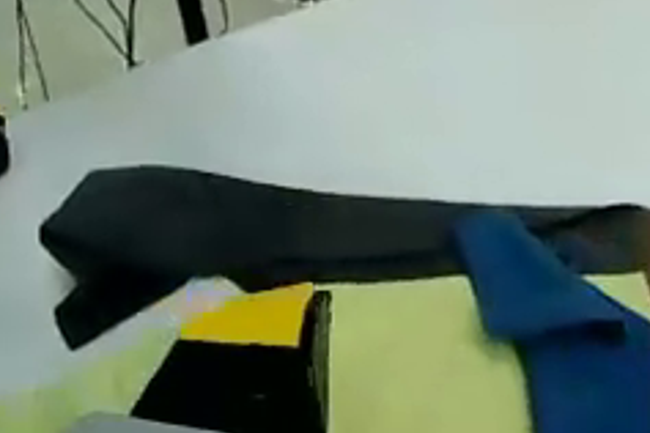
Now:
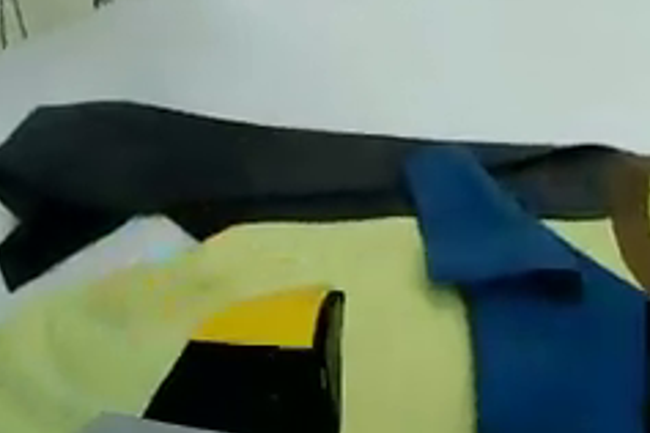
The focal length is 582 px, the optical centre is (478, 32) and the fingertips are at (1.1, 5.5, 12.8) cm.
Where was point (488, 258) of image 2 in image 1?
[538, 312]
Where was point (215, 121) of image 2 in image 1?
[263, 186]
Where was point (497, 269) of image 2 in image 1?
[547, 322]
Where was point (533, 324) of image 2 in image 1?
[584, 372]
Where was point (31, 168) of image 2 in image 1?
[90, 232]
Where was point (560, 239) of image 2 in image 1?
[601, 292]
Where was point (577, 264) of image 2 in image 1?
[618, 314]
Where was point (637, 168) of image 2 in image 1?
out of view
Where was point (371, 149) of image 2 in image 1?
[420, 213]
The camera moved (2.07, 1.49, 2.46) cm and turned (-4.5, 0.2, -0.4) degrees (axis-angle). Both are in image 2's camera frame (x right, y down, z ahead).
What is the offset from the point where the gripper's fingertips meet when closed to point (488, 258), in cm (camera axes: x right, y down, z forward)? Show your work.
Match in image 1: (538, 312)
Lens distortion: too large to triangulate
Estimated depth ≈ 22.2 cm
Right of the camera ≈ 0.4 cm
Down from the camera ≈ 9.1 cm
Offset = (right, down, depth) − fingertips = (0.4, 9.1, 22.2) − (1.1, 5.5, 12.8) = (-0.7, 3.6, 9.4) cm
Between the fingers? no
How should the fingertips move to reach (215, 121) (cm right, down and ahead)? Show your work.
Match in image 1: (263, 186)
Lens distortion: too large to triangulate
Estimated depth ≈ 30.4 cm
Right of the camera ≈ -15.0 cm
Down from the camera ≈ 5.1 cm
Offset = (right, down, depth) − fingertips = (-15.0, 5.1, 30.4) − (1.1, 5.5, 12.8) = (-16.1, -0.4, 17.6) cm
Between the fingers? no
